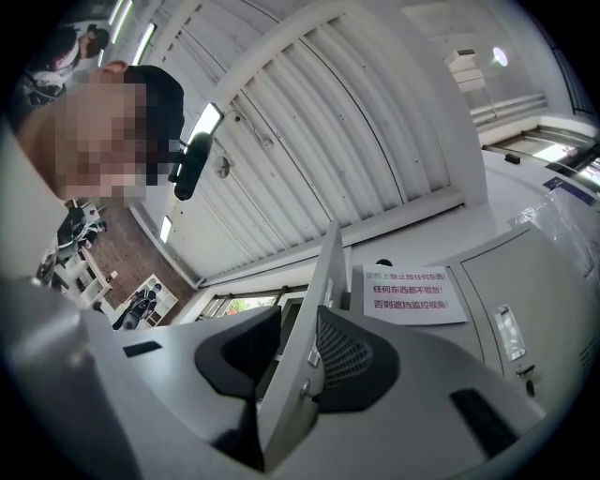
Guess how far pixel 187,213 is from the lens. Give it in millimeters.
Roughly 2244 millimeters from the viewpoint.

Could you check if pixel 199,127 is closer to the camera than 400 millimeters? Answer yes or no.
No.

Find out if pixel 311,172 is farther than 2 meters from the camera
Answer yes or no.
No.

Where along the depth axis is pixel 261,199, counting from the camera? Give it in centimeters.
Pixel 261,199 sits about 160.5 centimeters away.

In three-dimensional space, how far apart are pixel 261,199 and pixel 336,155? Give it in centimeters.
Roughly 95.4 centimeters.

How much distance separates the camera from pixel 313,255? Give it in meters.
It's 1.580 meters away.

